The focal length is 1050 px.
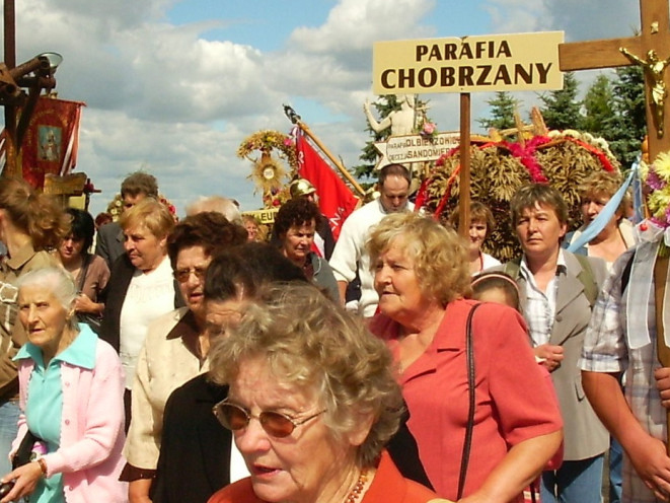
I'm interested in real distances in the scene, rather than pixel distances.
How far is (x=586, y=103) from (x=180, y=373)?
41.4 meters

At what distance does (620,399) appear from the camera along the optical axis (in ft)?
10.6

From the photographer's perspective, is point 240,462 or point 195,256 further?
point 195,256

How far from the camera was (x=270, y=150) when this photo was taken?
12401 mm

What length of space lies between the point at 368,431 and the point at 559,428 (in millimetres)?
1166

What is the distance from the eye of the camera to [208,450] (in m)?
2.64

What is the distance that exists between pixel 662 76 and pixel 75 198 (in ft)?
20.1

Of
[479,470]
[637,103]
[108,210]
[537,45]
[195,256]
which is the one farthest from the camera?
[637,103]

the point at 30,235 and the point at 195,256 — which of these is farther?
the point at 30,235

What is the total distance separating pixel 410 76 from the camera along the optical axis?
6.07 meters

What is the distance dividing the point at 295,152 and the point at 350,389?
970cm

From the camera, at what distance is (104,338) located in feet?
17.4

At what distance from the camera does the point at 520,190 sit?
4.96m

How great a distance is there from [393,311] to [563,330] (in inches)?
63.9

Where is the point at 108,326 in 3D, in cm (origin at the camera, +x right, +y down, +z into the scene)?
(-113, 37, 528)

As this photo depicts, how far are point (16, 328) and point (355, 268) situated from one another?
2984 millimetres

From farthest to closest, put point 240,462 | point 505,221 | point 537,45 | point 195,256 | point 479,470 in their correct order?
point 505,221 → point 537,45 → point 195,256 → point 479,470 → point 240,462

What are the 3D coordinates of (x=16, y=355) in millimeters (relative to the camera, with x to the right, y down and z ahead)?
(-1321, 432, 4384)

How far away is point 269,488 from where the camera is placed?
6.86ft

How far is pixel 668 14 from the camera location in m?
3.52

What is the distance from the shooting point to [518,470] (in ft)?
10.0

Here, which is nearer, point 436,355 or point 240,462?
point 240,462

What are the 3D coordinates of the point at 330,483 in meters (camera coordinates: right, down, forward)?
(-0.01, 0.47, 2.14)
